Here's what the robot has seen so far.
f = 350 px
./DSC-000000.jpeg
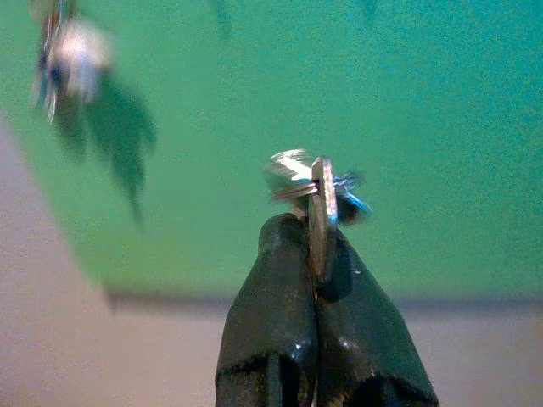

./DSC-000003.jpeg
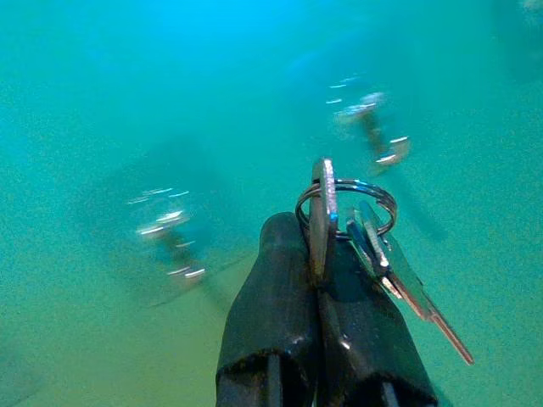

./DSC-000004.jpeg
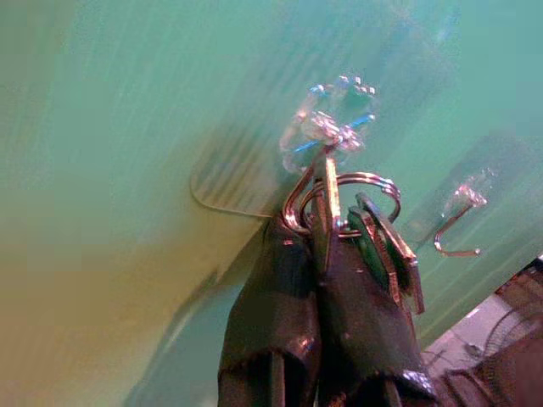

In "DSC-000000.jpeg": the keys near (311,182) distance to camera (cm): 8.8
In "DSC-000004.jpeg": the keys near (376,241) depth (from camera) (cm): 7.7
